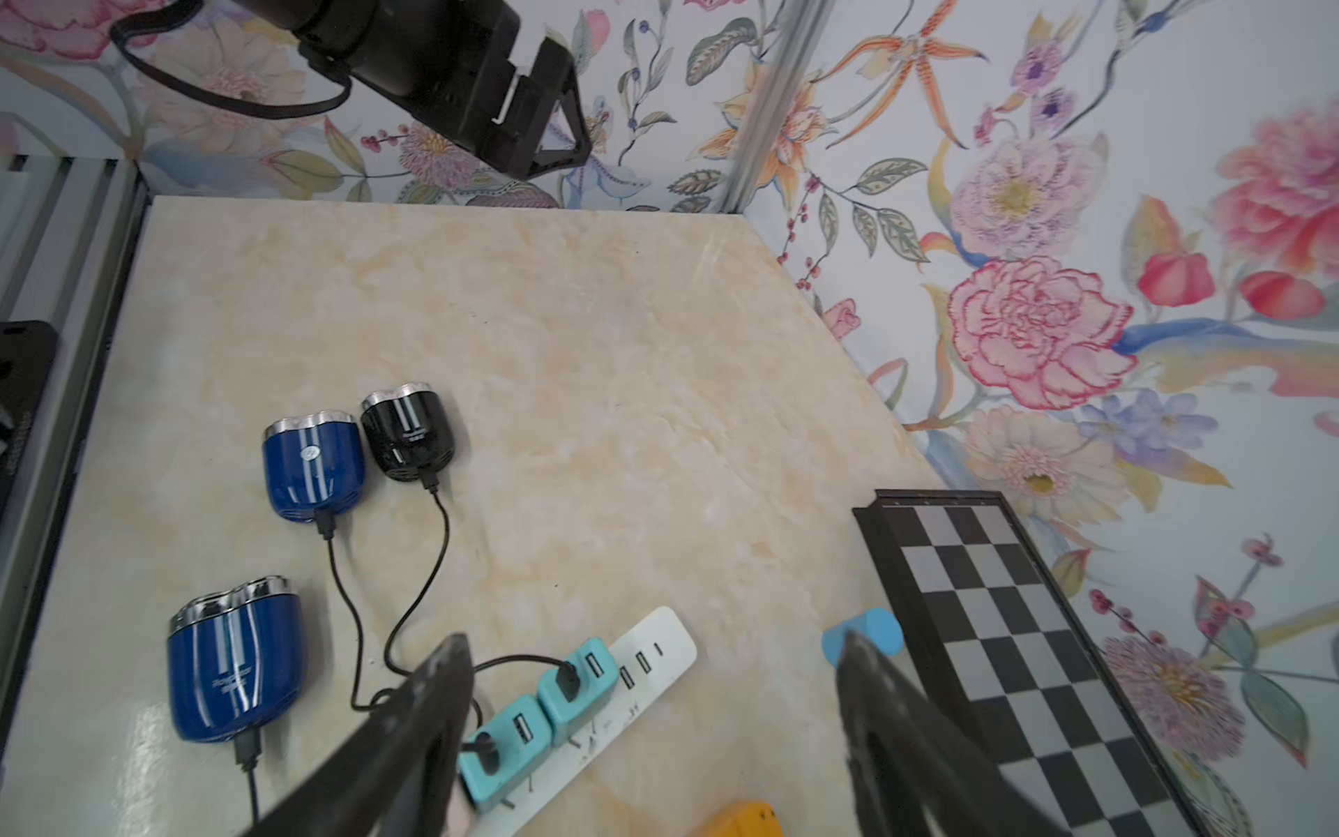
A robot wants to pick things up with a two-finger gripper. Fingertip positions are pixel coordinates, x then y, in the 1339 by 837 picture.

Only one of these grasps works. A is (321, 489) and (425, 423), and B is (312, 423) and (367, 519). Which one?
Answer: B

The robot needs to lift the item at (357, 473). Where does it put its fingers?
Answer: [[358, 412], [397, 499]]

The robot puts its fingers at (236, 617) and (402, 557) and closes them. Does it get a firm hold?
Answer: No

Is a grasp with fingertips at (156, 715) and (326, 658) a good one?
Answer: Yes

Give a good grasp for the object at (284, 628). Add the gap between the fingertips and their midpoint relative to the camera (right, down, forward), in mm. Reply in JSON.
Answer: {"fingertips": [[151, 723], [331, 650]], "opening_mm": 77, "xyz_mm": [-223, 145, 258]}

